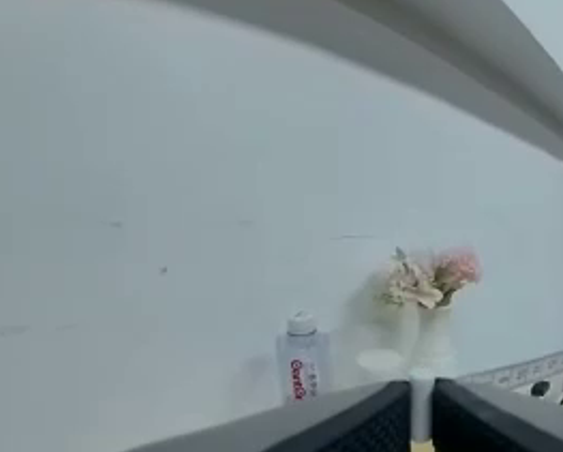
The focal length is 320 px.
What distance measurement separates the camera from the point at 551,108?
836 mm

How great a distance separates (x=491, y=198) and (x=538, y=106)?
52.6cm

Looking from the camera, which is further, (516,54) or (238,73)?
(516,54)

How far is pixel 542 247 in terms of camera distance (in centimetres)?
88.1

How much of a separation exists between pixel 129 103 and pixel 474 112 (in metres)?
0.690

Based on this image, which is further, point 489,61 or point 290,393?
point 489,61

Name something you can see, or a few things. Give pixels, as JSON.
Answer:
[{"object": "tape", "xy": [546, 367]}]

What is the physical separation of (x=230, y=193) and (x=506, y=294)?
0.794m

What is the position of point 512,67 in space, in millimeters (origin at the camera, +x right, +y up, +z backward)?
(564, 430, -636)

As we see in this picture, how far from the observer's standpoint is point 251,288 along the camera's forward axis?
420 millimetres

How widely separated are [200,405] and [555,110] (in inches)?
52.17

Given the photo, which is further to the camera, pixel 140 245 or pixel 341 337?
pixel 341 337

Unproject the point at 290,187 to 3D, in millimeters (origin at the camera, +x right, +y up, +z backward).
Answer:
(10, 51, -441)

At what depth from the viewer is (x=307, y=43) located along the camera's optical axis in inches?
17.37

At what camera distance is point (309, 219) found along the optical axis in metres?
0.456

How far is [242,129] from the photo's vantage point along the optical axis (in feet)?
1.344

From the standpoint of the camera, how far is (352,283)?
0.491 meters

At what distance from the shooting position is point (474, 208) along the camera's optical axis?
0.648 m
